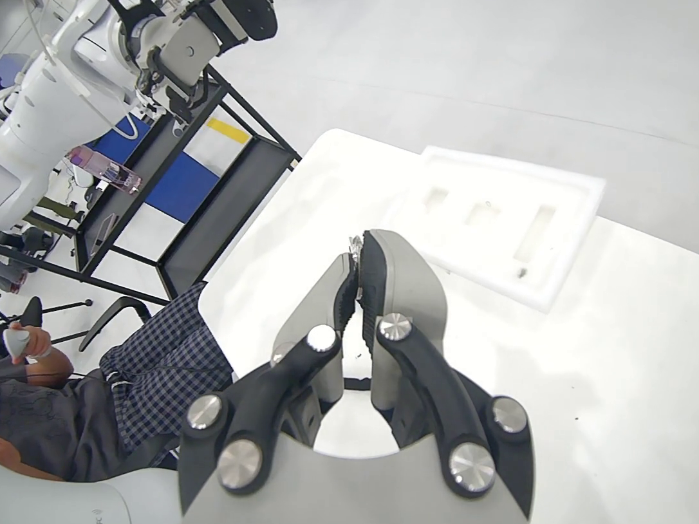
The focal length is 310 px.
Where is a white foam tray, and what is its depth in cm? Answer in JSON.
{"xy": [509, 226], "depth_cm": 47.0}
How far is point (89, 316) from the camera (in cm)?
236.9
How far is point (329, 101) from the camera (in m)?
2.095
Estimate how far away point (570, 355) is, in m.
0.392
